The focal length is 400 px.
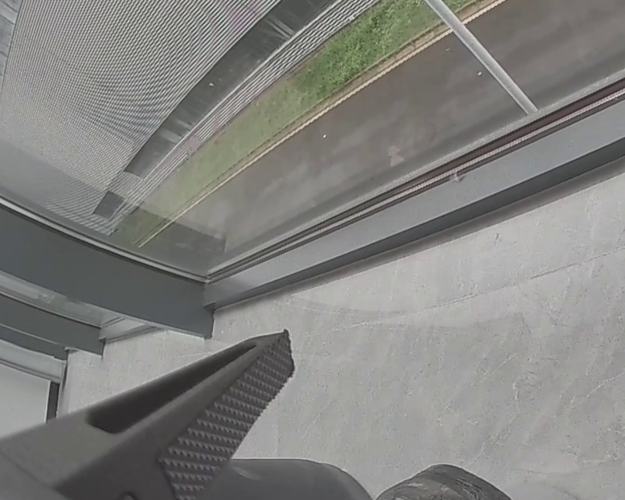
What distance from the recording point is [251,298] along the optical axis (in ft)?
3.741

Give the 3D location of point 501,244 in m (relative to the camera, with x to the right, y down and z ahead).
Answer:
(0.278, 0.001, 0.569)

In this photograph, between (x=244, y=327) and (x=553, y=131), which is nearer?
(x=553, y=131)

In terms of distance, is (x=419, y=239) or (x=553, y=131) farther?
(x=419, y=239)

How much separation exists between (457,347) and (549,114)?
0.380m

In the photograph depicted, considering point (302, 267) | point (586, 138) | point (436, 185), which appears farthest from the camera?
point (302, 267)

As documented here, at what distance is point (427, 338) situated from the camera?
25.61 inches

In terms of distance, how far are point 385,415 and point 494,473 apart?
215mm

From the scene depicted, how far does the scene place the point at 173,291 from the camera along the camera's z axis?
45.68 inches

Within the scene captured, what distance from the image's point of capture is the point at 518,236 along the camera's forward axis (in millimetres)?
547

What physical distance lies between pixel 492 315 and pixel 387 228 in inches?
9.91

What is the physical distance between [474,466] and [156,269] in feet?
2.962

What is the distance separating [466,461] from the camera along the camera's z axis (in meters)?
0.544

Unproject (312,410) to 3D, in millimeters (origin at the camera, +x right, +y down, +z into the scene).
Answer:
(-14, 322, 849)

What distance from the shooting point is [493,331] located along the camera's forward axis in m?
0.552

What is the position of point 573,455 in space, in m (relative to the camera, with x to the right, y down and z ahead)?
(0.291, 0.277, 0.424)

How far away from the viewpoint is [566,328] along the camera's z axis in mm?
461

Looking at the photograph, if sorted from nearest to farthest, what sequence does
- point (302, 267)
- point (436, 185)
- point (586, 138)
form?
point (586, 138) → point (436, 185) → point (302, 267)

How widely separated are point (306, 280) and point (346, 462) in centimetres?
39.5

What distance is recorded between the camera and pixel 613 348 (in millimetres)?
407

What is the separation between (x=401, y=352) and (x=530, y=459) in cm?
27.4

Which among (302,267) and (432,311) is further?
(302,267)

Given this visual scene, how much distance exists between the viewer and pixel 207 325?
1216 millimetres
